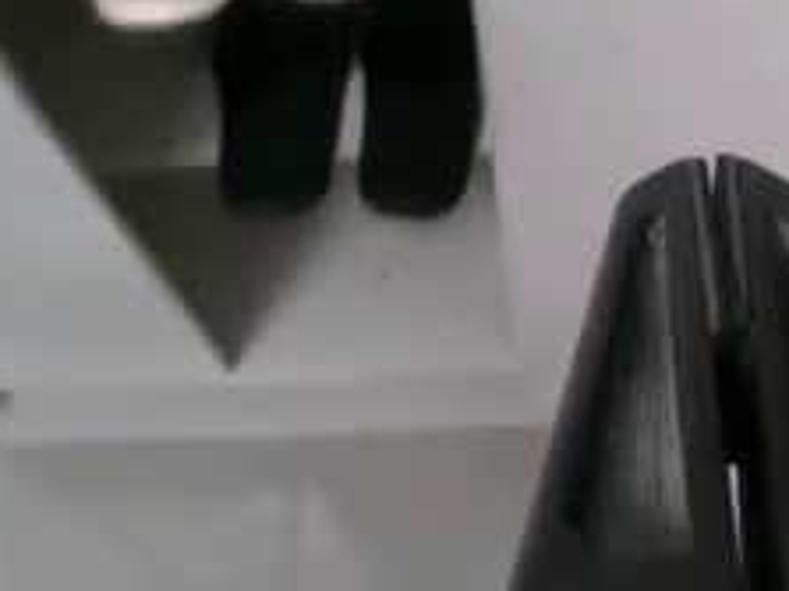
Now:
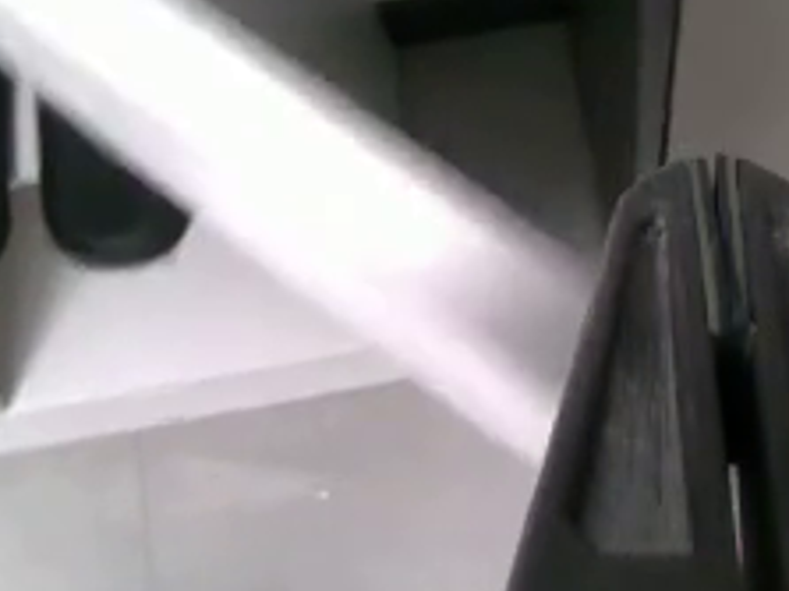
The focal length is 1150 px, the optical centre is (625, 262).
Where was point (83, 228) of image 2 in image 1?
[386, 187]
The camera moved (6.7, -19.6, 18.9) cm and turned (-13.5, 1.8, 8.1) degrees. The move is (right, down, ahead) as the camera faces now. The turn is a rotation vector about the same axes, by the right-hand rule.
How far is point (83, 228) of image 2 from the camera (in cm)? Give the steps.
Same point in image 1: (386, 187)
Lens distortion: small
Without the rotation = (386, 187) rotated by (13.5, -1.8, -8.1) degrees = (309, -56)
Shift in y = -56 - 228 = -284 px
Pixels from centre = -56 - 262 = -318 px
Depth = (focal length × move down - pixels from centre × move ahead) / shift = (1150 × (-19.6) - (-318) × 18.9) / (-284) = (-22540 - (-6010.2)) / (-284) = -16529.8 / (-284) = 58.2 cm
